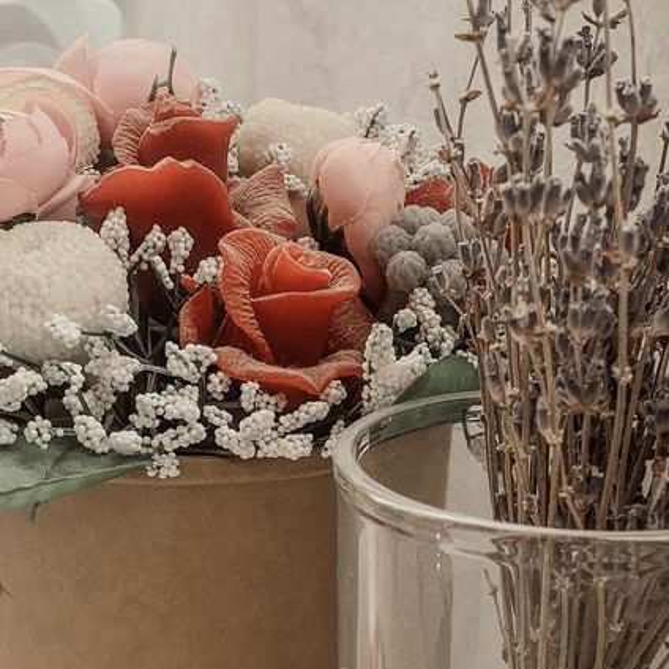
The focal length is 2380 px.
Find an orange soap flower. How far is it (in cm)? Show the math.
Location: (280, 316)
Edges: (202, 284), (363, 352)
Size in the image = √((363 − 202)² + (352 − 284)²) = 175 px
Real size ≈ 3.7 cm
Distance = focal length × real size ÷ size in the image = 2380 × 3.7 ÷ 175 = 50.3 cm
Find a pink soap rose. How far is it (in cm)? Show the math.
Location: (360, 199)
Edges: (354, 138), (374, 302)
Size in the image = √((374 − 354)² + (302 − 138)²) = 165 px
Real size ≈ 3.7 cm
Distance = focal length × real size ÷ size in the image = 2380 × 3.7 ÷ 165 = 53.4 cm
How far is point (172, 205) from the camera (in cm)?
52.3
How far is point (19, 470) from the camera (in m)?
0.49
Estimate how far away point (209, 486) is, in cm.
52.1
